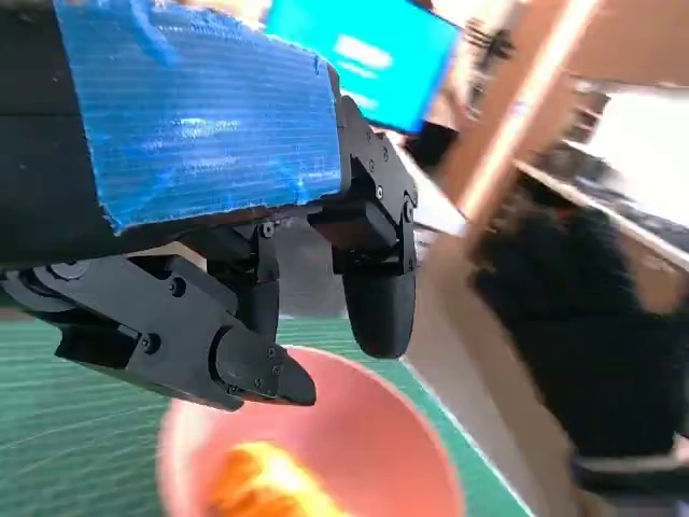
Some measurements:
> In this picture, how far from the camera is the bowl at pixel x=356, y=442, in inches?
approximately 13.9 in
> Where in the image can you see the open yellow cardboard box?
not visible
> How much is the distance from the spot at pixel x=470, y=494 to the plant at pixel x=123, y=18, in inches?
not found
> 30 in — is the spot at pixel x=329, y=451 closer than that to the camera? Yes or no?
yes
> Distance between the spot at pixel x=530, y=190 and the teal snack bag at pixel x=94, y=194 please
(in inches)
not in frame
